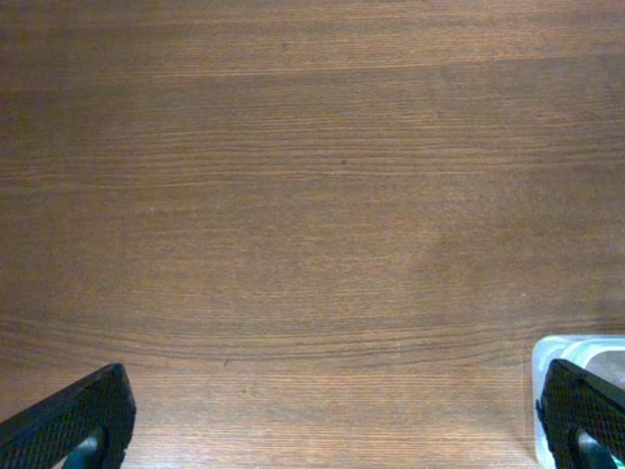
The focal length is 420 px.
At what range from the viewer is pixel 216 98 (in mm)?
418

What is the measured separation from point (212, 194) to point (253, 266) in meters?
0.079

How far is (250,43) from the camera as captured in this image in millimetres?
419

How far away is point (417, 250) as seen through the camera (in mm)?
371

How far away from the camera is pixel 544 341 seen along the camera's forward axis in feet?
1.134

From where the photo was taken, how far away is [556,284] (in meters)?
0.349

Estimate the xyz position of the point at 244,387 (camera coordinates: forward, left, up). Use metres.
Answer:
(0.382, 0.060, -0.137)

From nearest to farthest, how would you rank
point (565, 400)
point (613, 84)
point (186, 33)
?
point (565, 400)
point (613, 84)
point (186, 33)

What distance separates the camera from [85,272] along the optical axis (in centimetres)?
41.9

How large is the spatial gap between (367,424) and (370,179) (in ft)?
0.708

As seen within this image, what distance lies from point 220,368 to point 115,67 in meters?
0.316

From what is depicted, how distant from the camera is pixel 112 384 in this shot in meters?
0.091

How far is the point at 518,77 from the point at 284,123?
8.69 inches

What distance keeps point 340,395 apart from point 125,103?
349mm

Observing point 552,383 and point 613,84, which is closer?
point 552,383

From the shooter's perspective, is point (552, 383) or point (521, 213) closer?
point (552, 383)

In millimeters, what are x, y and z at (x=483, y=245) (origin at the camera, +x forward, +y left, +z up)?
(363, -151, -10)

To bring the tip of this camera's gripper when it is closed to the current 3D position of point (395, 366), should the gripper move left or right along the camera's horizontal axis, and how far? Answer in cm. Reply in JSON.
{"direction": "right", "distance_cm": 6.6}

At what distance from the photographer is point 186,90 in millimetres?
424

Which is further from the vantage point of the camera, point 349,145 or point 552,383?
point 349,145

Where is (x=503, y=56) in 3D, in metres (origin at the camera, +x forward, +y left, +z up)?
(0.378, -0.177, 0.165)

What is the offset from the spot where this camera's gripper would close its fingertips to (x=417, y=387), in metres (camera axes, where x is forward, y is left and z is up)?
(0.263, -0.085, -0.098)

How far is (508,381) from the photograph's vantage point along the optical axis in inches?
13.65

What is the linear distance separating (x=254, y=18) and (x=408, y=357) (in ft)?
1.162

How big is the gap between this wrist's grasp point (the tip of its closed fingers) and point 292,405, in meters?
0.303

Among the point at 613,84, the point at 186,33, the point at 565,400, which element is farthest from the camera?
the point at 186,33

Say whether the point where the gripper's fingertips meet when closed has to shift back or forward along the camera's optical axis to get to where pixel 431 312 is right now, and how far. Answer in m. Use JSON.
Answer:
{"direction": "forward", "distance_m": 0.268}
